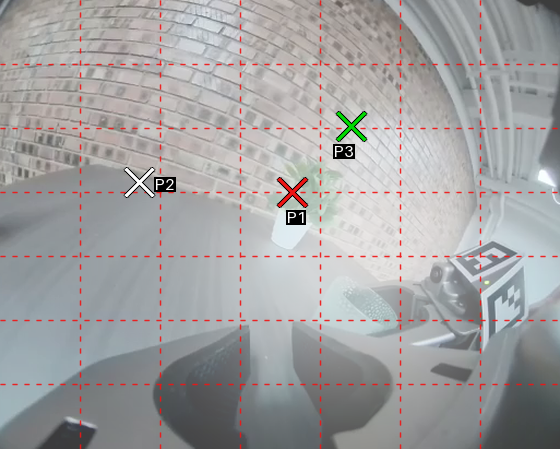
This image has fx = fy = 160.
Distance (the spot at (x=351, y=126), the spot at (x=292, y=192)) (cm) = 44.6
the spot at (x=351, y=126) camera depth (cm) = 71.8
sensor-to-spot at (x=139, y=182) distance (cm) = 44.3
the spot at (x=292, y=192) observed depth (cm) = 74.6
